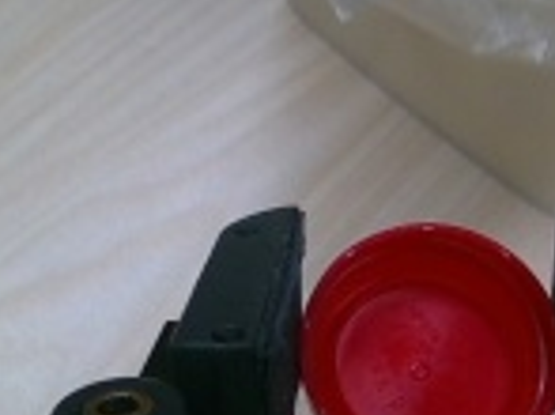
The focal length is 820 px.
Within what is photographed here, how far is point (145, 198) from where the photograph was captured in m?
0.237

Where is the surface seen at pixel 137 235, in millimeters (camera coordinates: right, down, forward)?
(-38, 8, 231)

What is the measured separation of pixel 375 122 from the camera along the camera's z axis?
0.822 ft

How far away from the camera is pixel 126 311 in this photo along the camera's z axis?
0.219 metres

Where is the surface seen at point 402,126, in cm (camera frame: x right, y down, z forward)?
(3.9, -2.5, 24.9)

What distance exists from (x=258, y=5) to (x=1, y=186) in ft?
0.329

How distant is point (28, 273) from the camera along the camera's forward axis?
22.5 centimetres

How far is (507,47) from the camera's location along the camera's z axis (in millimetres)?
173

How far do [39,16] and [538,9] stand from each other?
168 millimetres

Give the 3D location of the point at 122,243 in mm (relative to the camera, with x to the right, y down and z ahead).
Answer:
(-42, 10, 230)

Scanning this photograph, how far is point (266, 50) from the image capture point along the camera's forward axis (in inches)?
10.44

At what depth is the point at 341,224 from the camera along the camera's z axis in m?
0.232

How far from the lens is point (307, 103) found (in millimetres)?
254

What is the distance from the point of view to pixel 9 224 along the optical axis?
0.233 metres
